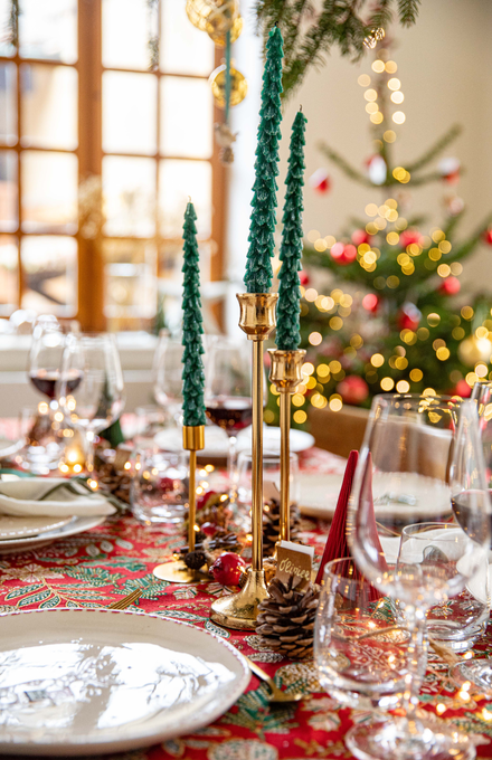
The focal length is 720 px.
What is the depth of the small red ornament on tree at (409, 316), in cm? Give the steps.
Edge pixels: (409, 302), (409, 329)
Physical size: about 10.4 cm
Apparent size = 329 - 302 = 27 px
Depth = focal length * physical size / apparent size = 720 * 10.4 / 27 = 277.3 cm
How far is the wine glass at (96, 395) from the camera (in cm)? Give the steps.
Edge pixels: (89, 335), (89, 472)
Physical size: about 19.5 cm
Apparent size = 472 - 335 = 137 px
Depth = focal length * physical size / apparent size = 720 * 19.5 / 137 = 102.5 cm
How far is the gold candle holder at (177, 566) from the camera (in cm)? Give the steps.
Edge pixels: (184, 425), (174, 582)
Physical size: about 16.2 cm
Apparent size = sqrt((184 - 174)^2 + (582 - 425)^2) = 157 px
Depth = focal length * physical size / apparent size = 720 * 16.2 / 157 = 74.3 cm
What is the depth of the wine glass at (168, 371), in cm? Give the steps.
Edge pixels: (169, 335), (167, 423)
Physical size: about 14.7 cm
Apparent size = sqrt((169 - 167)^2 + (423 - 335)^2) = 88 px
Depth = focal length * physical size / apparent size = 720 * 14.7 / 88 = 120.3 cm
